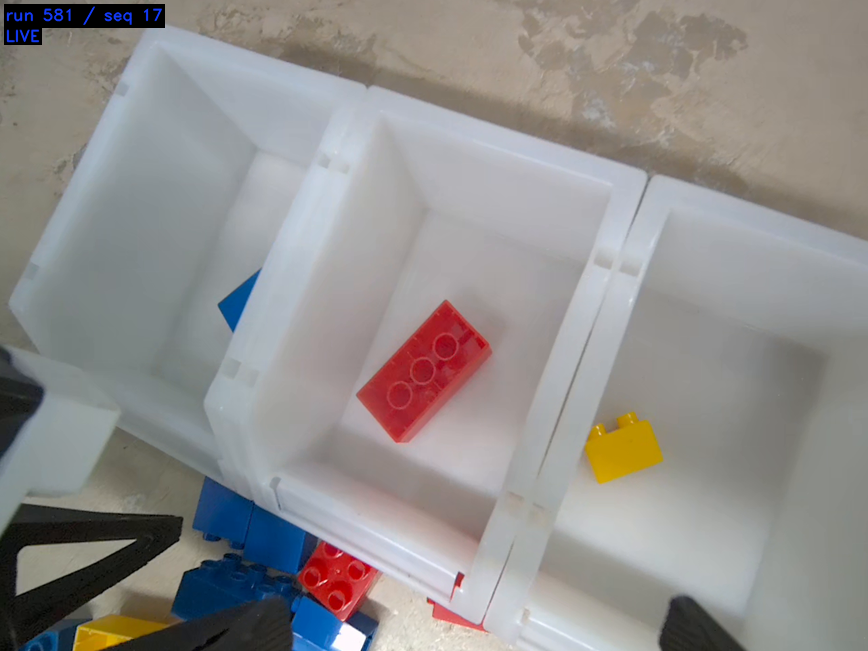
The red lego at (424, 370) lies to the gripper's left.
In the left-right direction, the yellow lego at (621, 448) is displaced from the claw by 6.9 cm right.
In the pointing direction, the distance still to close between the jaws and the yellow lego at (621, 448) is 11.3 cm.
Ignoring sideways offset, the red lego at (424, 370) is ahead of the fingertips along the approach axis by 14.4 cm.
